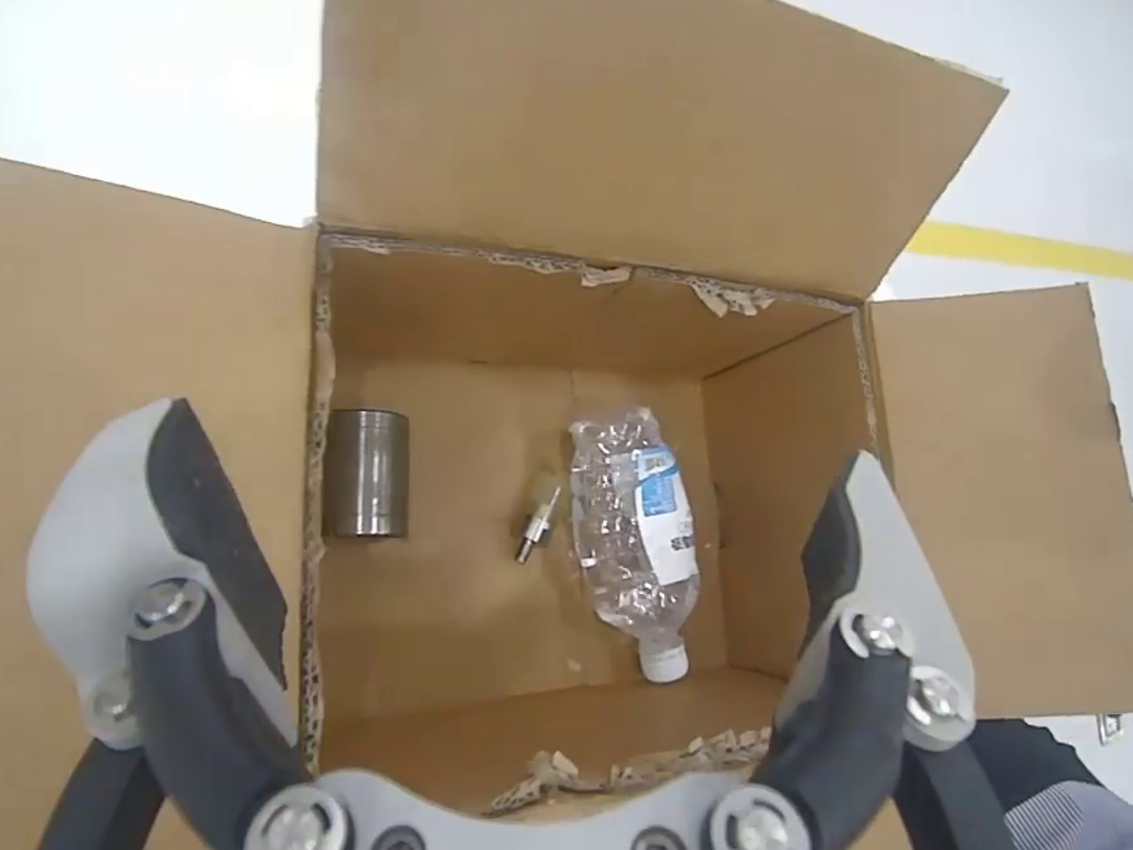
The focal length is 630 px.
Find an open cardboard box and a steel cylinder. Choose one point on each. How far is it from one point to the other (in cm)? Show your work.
Open cardboard box: pixel (599, 95), depth ~ 23.9 cm
Steel cylinder: pixel (367, 473), depth ~ 35.3 cm
Gap in the image plane ~ 19.7 cm
Depth gap = 35.3 - 23.9 = 11.4 cm
Distance = sqrt(gap in the image plane**2 + depth gap**2) = sqrt(19.7**2 + 11.4**2) = 22.8 cm
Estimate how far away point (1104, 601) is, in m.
0.306
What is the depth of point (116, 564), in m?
0.077
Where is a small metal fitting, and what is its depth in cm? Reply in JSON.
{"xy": [534, 528], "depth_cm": 40.9}
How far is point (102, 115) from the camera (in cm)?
37.9
